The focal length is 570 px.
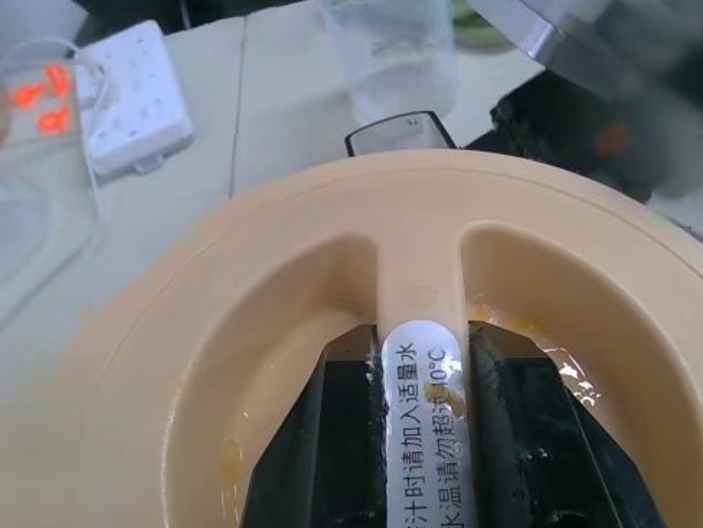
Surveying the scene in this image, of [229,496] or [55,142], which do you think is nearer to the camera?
[229,496]

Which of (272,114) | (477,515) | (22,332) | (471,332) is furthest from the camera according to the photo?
(272,114)

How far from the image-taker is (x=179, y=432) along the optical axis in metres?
0.094

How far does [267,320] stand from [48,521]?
0.050 m

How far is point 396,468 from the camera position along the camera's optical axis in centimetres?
7.7

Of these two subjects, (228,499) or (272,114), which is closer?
(228,499)

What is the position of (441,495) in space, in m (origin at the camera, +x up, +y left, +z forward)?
(-0.031, -0.012, 0.074)

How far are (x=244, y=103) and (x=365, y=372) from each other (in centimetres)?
44.3

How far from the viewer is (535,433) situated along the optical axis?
0.066 meters

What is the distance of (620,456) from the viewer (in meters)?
0.066

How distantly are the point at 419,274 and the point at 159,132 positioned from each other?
0.400 m

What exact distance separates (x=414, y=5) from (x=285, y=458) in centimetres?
36.7

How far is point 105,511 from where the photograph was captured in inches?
3.39

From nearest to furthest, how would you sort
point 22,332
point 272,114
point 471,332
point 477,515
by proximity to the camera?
1. point 477,515
2. point 471,332
3. point 22,332
4. point 272,114

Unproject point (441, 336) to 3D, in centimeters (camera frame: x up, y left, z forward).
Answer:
(-1.2, -1.5, 9.1)

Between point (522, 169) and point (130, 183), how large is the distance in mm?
397

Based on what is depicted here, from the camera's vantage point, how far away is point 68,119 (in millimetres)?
522

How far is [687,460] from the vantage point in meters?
0.084

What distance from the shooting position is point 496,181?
0.120 meters

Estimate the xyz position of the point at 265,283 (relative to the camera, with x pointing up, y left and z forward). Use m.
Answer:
(-0.004, 0.017, 0.110)

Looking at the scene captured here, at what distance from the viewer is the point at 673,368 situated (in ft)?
0.301

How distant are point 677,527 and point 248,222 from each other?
9.4 centimetres

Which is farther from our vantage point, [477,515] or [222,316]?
[222,316]
